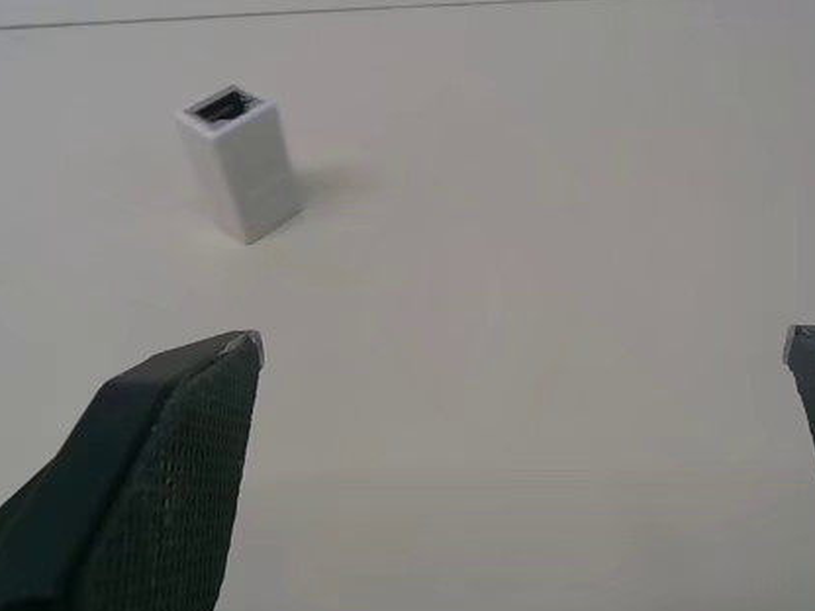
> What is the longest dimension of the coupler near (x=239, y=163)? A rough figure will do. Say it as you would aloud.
four centimetres
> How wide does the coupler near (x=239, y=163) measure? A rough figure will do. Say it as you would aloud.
two centimetres
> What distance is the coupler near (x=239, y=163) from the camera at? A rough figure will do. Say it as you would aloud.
nineteen centimetres
